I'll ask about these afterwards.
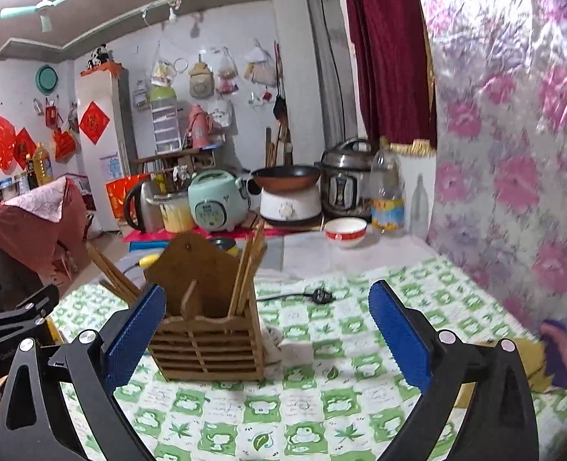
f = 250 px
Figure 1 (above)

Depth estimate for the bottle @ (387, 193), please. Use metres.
0.685
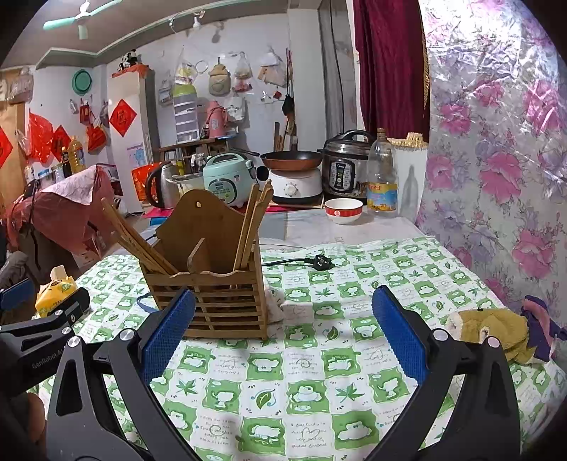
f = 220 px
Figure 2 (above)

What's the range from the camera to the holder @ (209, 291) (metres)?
0.236
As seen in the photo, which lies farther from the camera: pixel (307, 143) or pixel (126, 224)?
pixel (307, 143)
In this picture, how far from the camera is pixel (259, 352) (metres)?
0.247
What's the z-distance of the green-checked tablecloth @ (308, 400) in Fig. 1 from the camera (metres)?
0.249
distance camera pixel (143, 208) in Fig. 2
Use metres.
1.751
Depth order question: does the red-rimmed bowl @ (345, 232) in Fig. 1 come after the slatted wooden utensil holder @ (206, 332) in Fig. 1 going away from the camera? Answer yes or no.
Yes
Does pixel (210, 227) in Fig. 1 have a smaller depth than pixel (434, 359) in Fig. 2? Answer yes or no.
No
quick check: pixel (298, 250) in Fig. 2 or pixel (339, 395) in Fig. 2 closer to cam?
pixel (339, 395) in Fig. 2
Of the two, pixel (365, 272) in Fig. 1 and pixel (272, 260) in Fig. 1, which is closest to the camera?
pixel (365, 272) in Fig. 1
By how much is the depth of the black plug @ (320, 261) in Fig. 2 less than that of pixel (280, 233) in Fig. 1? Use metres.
0.439
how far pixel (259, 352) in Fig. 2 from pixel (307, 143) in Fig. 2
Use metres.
2.151
